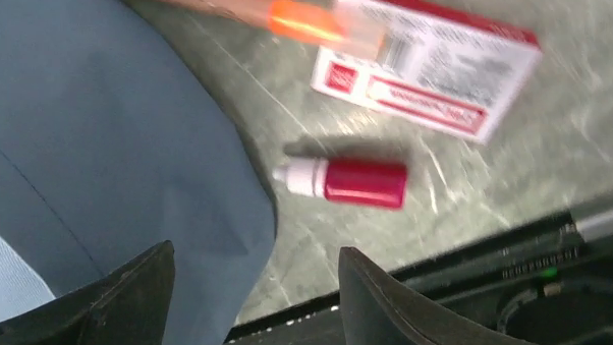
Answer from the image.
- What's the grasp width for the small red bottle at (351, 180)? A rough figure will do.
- 0.02 meters
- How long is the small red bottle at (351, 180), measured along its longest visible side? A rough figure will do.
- 0.06 meters
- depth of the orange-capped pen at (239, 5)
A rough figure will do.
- 0.15 meters
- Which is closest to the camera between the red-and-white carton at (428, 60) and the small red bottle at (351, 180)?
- the red-and-white carton
